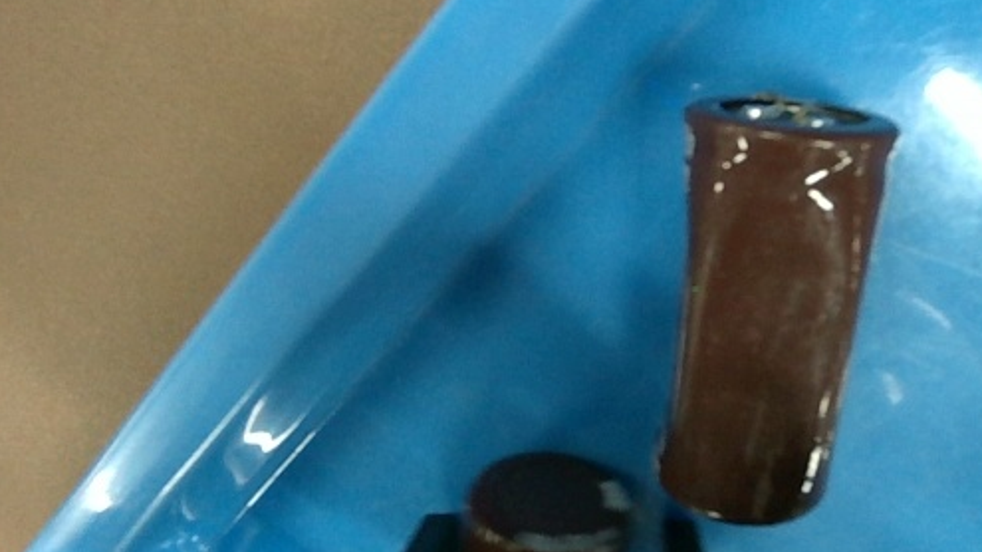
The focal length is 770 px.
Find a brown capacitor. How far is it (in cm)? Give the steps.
Pixel: (784, 171)
Edges: (684, 294), (854, 328)
Size in the image = sqrt((854 - 684)**2 + (328 - 294)**2) = 173 px
Actual size ~ 2.3 cm
Depth = focal length * actual size / size in the image = 770 * 2.3 / 173 = 10.2 cm
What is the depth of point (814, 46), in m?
0.118
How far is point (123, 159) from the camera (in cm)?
14.1
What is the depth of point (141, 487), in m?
0.127
